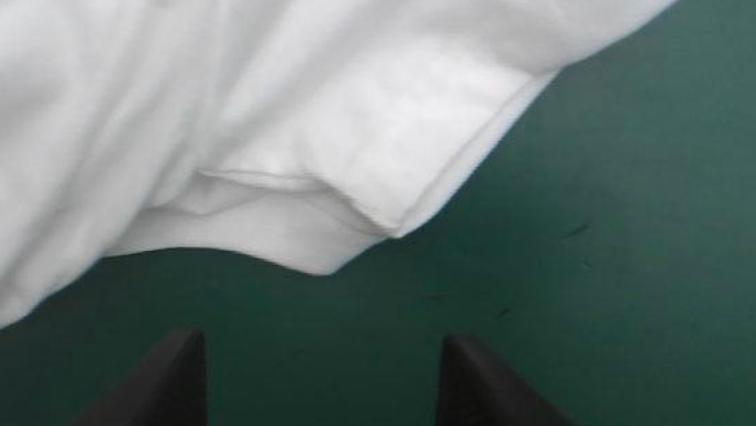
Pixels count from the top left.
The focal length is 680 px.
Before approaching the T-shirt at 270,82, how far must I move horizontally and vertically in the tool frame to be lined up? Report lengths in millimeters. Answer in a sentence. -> The in-plane displacement from the gripper axis to the T-shirt at 270,82 amounts to 14 millimeters left and 38 millimeters up.
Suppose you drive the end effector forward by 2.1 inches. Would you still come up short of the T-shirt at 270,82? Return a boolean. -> True
